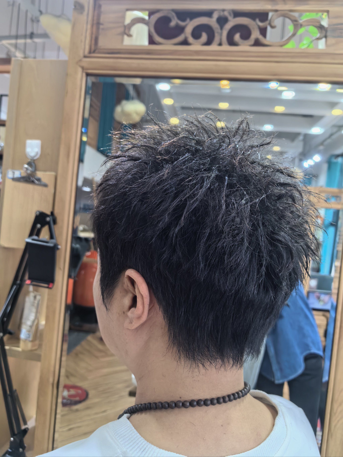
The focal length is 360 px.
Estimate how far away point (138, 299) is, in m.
0.351
